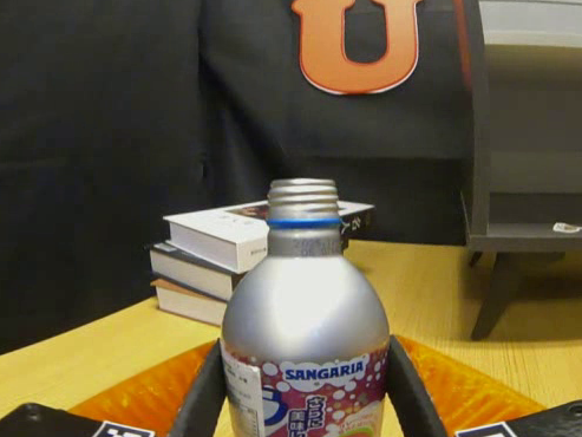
the silver bottle located at (303, 317) z-depth (cm)	10.8
the spot at (18, 174) z-depth (cm)	62.0
the spot at (52, 271) z-depth (cm)	69.8
the spot at (123, 77) z-depth (cm)	71.6
the spot at (561, 365) z-depth (cm)	28.3
